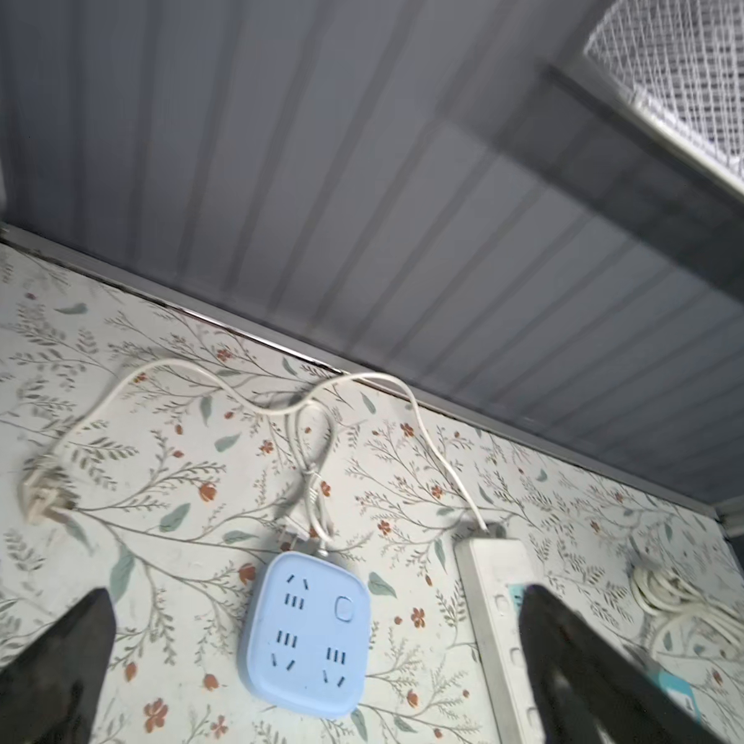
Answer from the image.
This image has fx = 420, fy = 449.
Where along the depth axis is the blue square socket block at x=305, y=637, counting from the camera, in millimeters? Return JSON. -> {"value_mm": 322}
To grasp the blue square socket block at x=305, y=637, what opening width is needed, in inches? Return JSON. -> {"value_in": 4.0}
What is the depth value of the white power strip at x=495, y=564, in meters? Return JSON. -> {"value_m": 0.430}
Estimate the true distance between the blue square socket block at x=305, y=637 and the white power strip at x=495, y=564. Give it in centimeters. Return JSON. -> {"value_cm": 22.1}
